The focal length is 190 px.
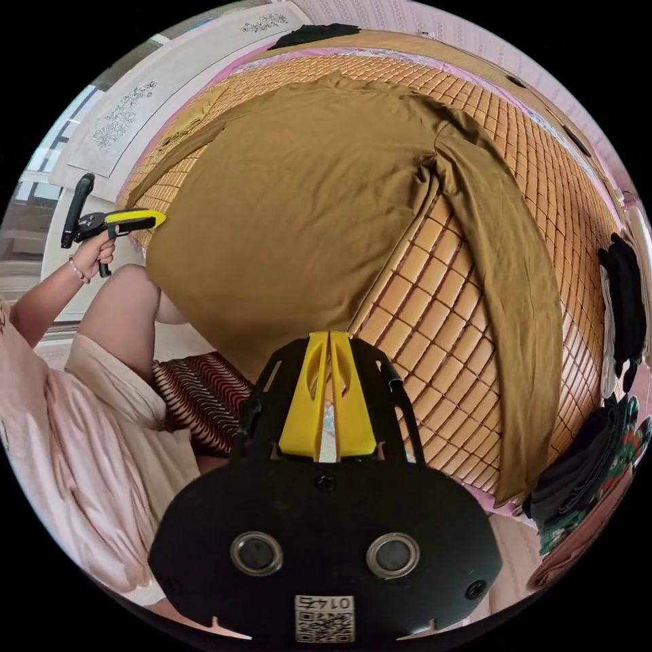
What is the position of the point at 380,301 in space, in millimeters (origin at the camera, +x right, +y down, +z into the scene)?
(57, -33, 196)

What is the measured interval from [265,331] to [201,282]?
14.0cm

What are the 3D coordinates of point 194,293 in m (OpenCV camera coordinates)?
(-0.213, -0.064, 0.259)

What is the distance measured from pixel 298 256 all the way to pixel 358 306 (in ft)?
0.305

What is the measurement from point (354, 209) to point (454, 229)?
11.9cm

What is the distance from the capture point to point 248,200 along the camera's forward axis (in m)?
0.225

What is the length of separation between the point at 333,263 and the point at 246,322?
137mm

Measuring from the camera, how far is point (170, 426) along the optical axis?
0.283 meters

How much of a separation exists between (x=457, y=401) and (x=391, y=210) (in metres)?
0.231

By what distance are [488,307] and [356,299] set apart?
0.154 meters

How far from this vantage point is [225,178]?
235 mm

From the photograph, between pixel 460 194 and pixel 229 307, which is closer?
pixel 460 194

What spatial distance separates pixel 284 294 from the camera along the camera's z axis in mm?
221

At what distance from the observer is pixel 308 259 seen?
0.210 meters

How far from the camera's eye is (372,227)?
190 mm

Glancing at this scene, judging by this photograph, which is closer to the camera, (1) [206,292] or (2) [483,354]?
(2) [483,354]

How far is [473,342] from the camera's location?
0.175m

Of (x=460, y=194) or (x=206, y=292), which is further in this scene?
(x=206, y=292)

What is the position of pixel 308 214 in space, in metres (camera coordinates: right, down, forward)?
(-0.023, -0.145, 0.207)

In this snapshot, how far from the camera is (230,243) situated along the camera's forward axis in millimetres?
236

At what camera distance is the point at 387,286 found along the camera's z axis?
194mm
